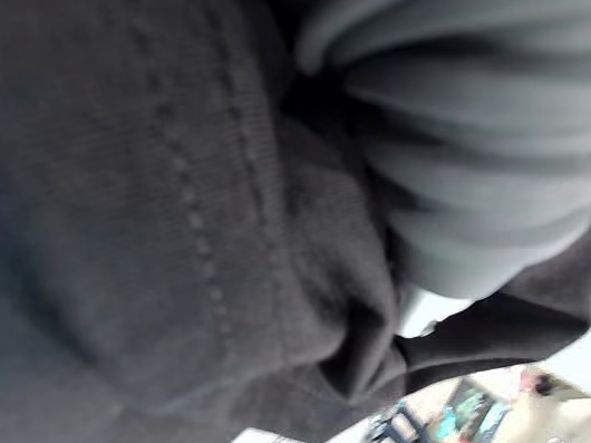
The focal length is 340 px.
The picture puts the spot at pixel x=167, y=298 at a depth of 0.060 meters.
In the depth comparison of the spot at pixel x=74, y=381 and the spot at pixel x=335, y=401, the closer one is the spot at pixel x=74, y=381.
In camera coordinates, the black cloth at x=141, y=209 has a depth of 0.056 meters.
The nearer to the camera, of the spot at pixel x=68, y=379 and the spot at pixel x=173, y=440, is the spot at pixel x=68, y=379.
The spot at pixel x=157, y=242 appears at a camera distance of 0.057 meters.
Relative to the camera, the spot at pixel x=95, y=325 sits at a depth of 0.057 meters.
